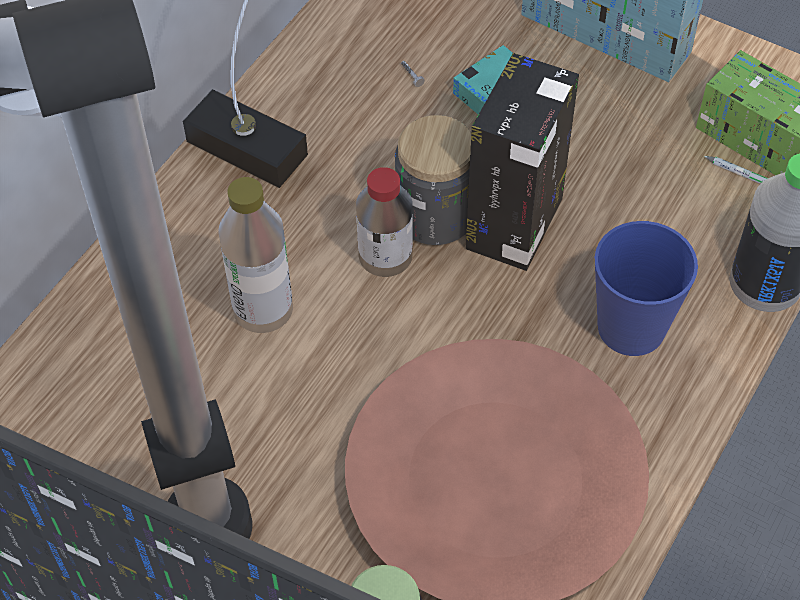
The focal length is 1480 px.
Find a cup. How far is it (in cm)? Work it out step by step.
Location: (641, 276)
Opposite edges: (646, 221), (646, 353)
Size in the image = 353 - 221 = 132 px
Physical size ≈ 12.4 cm
Depth = focal length × physical size / size in the image = 1480 × 12.4 / 132 = 139.0 cm
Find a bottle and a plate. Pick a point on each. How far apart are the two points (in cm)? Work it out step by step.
Bottle: pixel (384, 224), depth ≈ 135.7 cm
Plate: pixel (497, 472), depth ≈ 130.1 cm
Offset in the image plane ≈ 24.3 cm
Depth offset = 135.7 - 130.1 = 5.6 cm
Distance = √(offset in the image plane² + depth offset²) = √(24.3² + 5.6²) = 24.9 cm
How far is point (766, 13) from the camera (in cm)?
292.0
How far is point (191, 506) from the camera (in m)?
1.194
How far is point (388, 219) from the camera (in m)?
1.355
